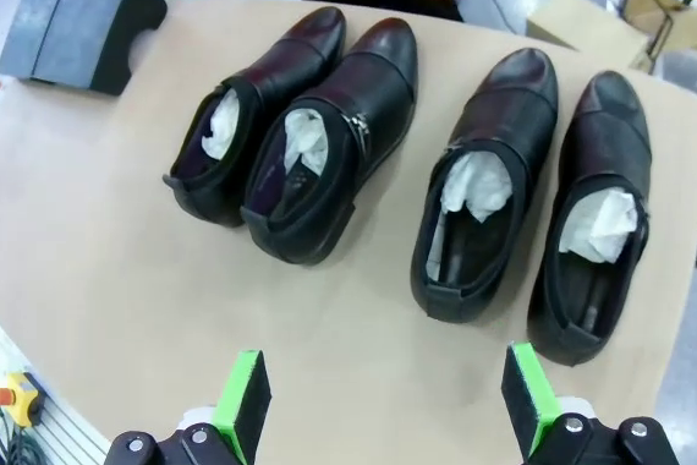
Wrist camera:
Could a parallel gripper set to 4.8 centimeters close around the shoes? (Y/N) N
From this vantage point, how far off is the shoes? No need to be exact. roughly 34 centimeters
